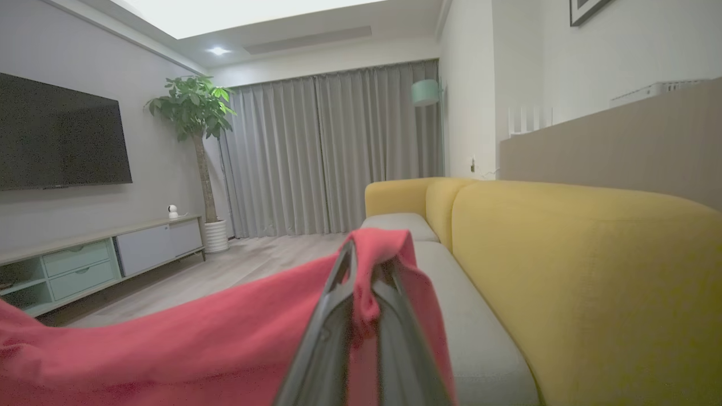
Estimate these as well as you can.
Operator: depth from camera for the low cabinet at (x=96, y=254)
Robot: around 1.86 meters
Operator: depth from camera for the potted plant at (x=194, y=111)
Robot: around 3.06 meters
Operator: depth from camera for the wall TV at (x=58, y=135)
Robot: around 1.93 meters
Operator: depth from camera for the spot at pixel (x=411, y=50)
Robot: around 3.47 meters
